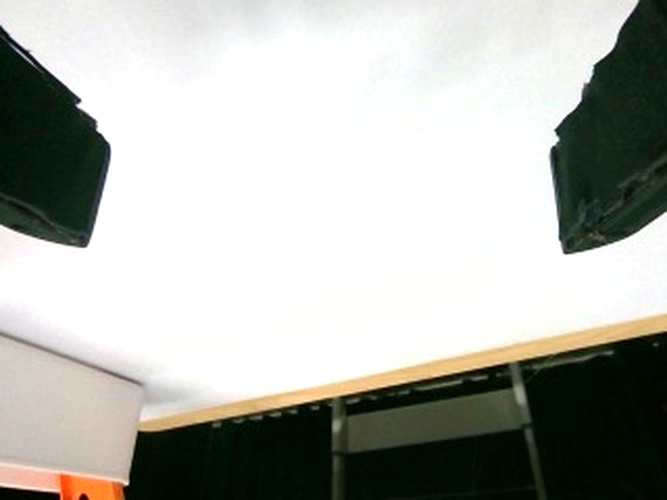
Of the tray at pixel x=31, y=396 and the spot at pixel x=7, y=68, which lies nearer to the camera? The spot at pixel x=7, y=68
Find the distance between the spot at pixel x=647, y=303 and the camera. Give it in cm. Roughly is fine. Approximately 35 cm
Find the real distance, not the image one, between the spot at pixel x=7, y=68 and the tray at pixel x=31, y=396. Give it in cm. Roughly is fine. Approximately 41 cm
